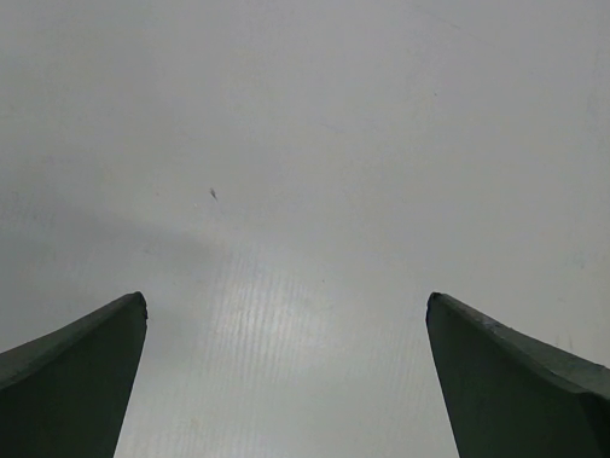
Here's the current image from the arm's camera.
distance from camera to the surface at (266, 293):
28.9 cm
the surface at (7, 125) camera distance:
23.9 cm
the surface at (575, 416)/the surface at (289, 331) farther from lens:
the surface at (289, 331)
